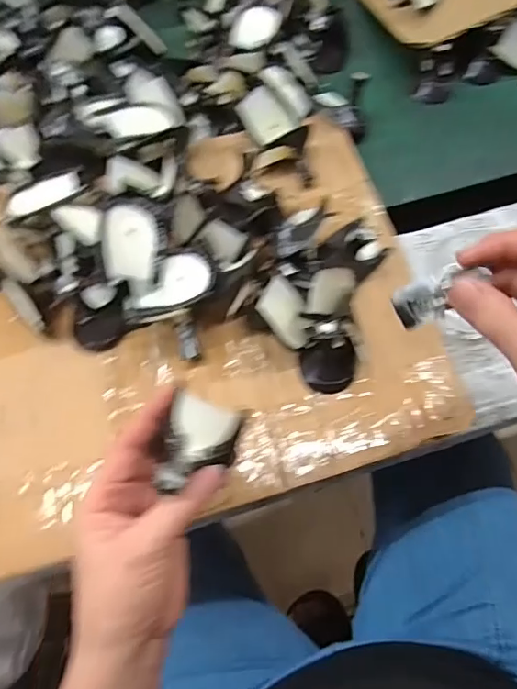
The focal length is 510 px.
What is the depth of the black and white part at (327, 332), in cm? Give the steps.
Edge pixels: (328, 268), (328, 394)
True span ≈ 10.2 cm
Span in the image = 394 − 268 = 126 px
Distance from the camera = focal length × true span ÷ span in the image = 510 × 10.2 ÷ 126 = 41.3 cm
